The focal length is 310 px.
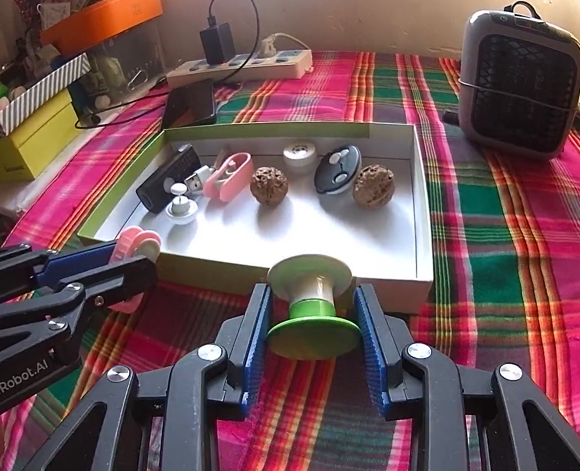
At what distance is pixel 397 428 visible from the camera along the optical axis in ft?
0.404

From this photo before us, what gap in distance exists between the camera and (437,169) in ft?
0.777

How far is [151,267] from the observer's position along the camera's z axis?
146 mm

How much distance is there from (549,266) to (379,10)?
1.654ft

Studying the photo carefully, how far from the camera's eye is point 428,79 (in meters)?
0.367

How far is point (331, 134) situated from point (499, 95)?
155 mm

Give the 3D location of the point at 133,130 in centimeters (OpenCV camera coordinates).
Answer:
(-22.7, -14.5, 38.5)

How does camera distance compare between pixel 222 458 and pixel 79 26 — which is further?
pixel 79 26

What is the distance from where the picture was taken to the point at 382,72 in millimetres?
397

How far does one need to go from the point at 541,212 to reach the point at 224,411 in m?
0.255

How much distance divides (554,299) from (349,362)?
138mm

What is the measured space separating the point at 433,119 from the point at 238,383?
0.317m

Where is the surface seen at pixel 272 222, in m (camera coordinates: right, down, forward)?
(-0.013, -0.009, 0.224)

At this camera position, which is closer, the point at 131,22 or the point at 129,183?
the point at 129,183

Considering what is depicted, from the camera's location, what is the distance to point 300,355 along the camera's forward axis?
4.38 inches

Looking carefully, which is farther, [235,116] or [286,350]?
[235,116]

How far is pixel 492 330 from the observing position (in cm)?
14.3

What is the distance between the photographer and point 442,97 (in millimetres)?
327

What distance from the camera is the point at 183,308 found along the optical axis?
0.189 meters

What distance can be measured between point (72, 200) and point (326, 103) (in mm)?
325

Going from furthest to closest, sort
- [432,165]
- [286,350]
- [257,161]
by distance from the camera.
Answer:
[257,161] → [432,165] → [286,350]

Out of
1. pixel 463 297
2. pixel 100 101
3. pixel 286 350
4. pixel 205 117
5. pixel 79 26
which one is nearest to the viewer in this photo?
pixel 286 350

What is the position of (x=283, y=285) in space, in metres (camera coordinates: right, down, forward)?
(-0.002, 0.020, 0.120)
